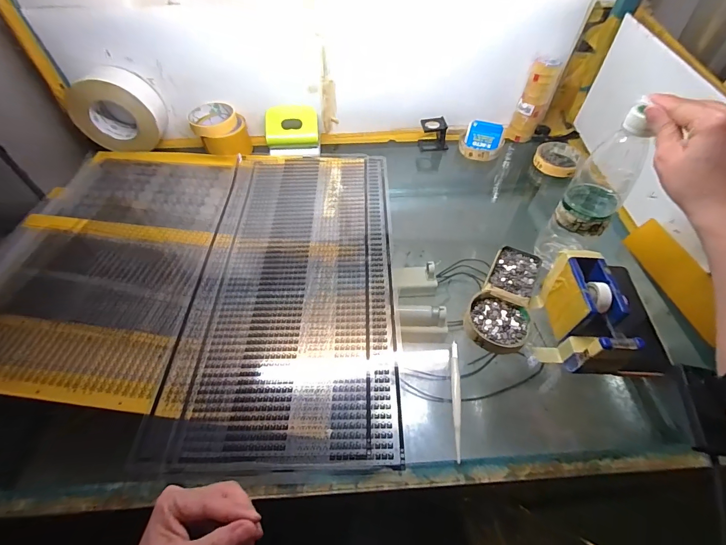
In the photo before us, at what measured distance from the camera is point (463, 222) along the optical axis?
892 mm

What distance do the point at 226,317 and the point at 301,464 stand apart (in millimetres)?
211

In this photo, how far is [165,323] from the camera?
0.466 metres

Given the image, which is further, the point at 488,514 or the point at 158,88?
the point at 488,514

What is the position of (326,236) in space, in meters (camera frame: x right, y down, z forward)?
(-0.058, -0.057, 0.553)

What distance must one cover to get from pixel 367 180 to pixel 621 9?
51.3cm

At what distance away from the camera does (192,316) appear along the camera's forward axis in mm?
470

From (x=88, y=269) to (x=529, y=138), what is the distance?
2.685ft

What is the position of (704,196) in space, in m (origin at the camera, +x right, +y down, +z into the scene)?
(0.286, -0.063, 0.294)

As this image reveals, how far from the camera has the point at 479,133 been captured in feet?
2.219

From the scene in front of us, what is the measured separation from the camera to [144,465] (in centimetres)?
36.8

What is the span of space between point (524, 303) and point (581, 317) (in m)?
0.071

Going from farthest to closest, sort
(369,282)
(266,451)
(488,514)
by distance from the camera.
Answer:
1. (488,514)
2. (369,282)
3. (266,451)

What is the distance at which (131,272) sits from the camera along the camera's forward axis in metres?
0.524

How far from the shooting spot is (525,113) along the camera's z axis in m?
0.686

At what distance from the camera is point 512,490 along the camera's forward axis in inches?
40.90

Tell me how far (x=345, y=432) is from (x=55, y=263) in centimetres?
51.1

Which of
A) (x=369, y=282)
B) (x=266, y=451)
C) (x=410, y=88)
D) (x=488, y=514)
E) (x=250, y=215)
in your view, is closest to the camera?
(x=266, y=451)

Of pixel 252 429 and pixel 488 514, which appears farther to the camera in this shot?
pixel 488 514

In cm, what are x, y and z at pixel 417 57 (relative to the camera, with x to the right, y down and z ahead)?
(12.1, -47.8, 78.1)

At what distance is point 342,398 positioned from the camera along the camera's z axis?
396 millimetres

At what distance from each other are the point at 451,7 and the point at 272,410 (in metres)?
0.821

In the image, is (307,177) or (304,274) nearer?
(304,274)
